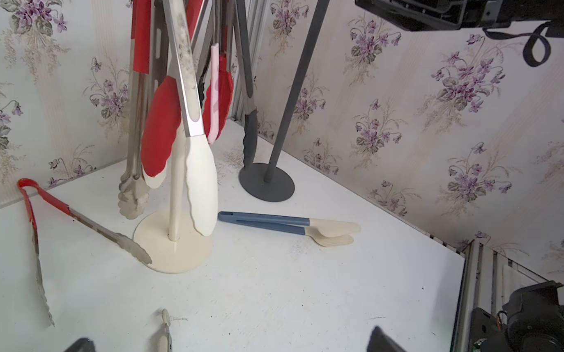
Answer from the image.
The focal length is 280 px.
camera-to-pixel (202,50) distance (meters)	0.258
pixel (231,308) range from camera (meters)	0.411
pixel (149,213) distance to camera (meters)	0.497
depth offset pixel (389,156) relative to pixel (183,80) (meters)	0.564
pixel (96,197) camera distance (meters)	0.484
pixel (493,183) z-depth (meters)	0.705
